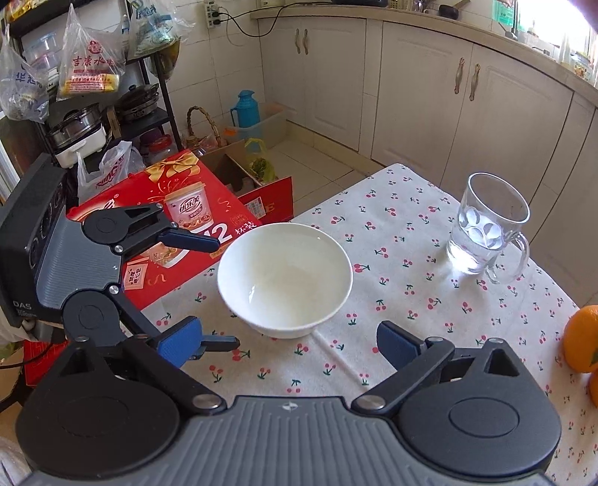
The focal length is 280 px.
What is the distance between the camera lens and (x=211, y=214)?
405mm

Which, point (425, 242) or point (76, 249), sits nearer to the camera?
point (76, 249)

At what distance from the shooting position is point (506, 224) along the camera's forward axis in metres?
0.208

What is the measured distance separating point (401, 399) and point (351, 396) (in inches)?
7.10

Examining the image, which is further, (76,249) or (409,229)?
(409,229)

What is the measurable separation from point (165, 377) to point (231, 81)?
176.0 centimetres

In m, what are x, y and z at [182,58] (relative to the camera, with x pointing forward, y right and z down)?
(1.143, -0.579, -1.071)

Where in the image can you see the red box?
(187,224)

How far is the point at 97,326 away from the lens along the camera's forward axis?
143mm

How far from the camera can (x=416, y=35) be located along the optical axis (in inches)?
27.38

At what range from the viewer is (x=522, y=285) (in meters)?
0.264

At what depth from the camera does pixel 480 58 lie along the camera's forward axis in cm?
57.2

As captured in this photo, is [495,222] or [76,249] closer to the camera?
[76,249]

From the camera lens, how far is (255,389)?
22.1 centimetres

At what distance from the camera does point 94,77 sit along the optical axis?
66.9 cm

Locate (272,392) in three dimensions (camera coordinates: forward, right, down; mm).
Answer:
(219, -14, 116)

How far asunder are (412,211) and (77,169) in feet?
3.929

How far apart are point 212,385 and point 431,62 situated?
3.700 ft
